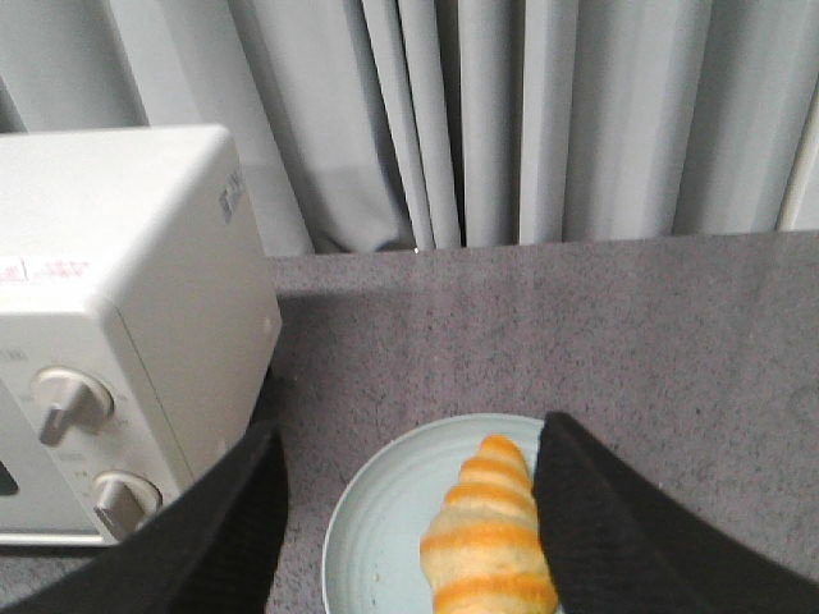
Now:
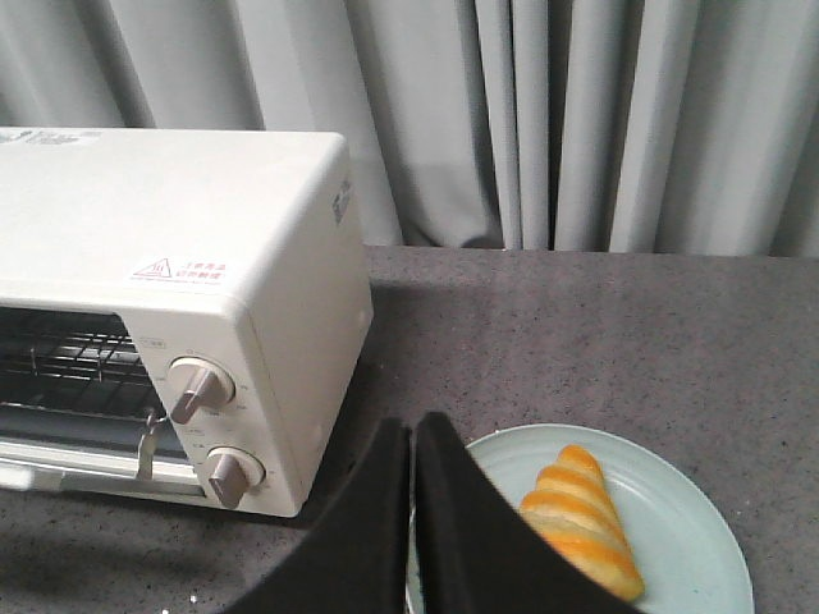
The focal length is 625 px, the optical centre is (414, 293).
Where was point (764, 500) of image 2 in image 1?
[684, 469]
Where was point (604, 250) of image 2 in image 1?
[514, 243]
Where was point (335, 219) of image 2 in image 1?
[224, 214]
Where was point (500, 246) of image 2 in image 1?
[413, 247]
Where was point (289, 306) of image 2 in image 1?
[173, 307]
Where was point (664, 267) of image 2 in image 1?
[573, 256]
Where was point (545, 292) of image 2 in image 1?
[459, 288]
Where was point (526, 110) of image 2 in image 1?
[424, 107]
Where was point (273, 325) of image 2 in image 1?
[153, 327]
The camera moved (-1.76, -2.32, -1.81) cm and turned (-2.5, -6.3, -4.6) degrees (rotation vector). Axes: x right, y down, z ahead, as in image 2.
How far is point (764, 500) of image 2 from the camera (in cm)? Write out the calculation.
In image 1: (684, 469)
Lens distortion: small
Corrected for the turn = (684, 469) rotated by (2.5, 6.3, 4.6) degrees = (751, 473)
Shift in y = 473 - 500 = -27 px
Pixels from centre = 473 - 293 = 180 px
Depth = (focal length × move down - pixels from centre × move ahead) / shift = (625 × (-2.32) - 180 × (-1.81)) / (-27) = (-1450 - (-325.8)) / (-27) = -1124.2 / (-27) = 41.6 cm
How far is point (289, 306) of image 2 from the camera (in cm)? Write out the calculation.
In image 1: (173, 307)
Lens distortion: small
Corrected for the turn = (173, 307) rotated by (2.5, 6.3, 4.6) degrees = (250, 264)
Shift in y = 264 - 306 = -42 px
Pixels from centre = 264 - 293 = -29 px
Depth = (focal length × move down - pixels from centre × move ahead) / shift = (625 × (-2.32) - (-29) × (-1.81)) / (-42) = (-1450 - 52.49) / (-42) = -1502.49 / (-42) = 35.8 cm
